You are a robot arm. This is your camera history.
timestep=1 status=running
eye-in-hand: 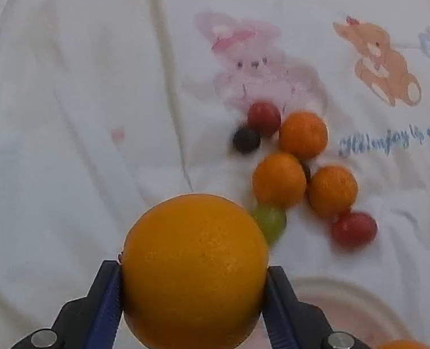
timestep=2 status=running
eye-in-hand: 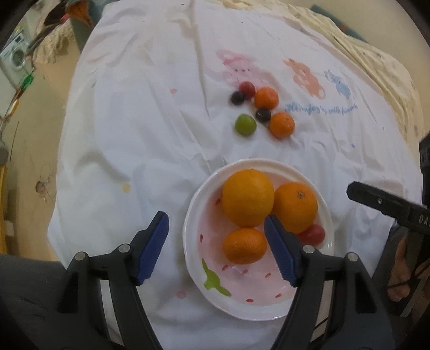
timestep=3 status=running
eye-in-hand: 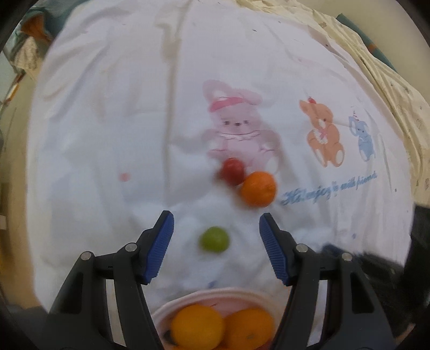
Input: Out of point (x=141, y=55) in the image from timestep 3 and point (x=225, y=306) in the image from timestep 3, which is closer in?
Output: I'd say point (x=225, y=306) in the image from timestep 3.
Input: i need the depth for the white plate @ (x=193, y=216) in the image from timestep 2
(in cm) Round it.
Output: Looks like 16 centimeters.
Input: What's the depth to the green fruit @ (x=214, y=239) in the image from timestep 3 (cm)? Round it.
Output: 16 centimeters from the camera.
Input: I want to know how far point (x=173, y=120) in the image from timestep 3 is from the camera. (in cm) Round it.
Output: Around 19 centimeters.
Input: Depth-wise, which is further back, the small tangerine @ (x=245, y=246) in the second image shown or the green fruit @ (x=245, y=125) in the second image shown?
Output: The green fruit is the farther one.
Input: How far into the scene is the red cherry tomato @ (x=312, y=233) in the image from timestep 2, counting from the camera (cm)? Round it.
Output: 17 centimeters or so.
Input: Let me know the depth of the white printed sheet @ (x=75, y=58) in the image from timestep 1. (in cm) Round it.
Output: I'd estimate 28 centimeters.
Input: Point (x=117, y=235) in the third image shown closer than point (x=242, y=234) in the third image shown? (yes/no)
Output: Yes.
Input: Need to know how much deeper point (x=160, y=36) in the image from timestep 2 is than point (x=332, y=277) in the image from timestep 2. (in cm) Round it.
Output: Point (x=160, y=36) in the image from timestep 2 is 22 centimeters farther back.
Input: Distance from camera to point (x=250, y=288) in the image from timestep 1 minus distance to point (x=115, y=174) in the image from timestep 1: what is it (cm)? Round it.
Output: Just about -14 centimeters.
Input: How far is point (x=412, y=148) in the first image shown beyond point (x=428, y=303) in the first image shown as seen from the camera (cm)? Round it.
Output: Close to 8 centimeters.
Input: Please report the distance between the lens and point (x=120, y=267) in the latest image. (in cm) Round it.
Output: I'd say 6 centimeters.
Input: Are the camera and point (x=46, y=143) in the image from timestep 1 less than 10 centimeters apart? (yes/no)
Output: No.
